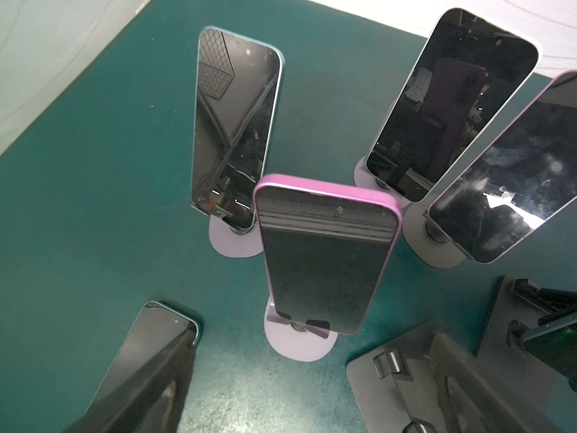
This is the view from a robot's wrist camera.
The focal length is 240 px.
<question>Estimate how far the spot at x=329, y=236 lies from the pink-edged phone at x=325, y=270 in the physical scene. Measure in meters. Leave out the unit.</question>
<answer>0.029</answer>
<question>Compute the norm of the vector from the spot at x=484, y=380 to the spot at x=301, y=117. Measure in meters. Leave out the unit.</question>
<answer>0.344</answer>
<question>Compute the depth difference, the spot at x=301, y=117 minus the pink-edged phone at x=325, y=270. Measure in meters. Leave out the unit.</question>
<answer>0.213</answer>
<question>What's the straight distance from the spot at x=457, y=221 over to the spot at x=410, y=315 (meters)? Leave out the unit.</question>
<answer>0.110</answer>
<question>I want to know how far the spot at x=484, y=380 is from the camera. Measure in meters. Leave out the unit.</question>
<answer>0.062</answer>
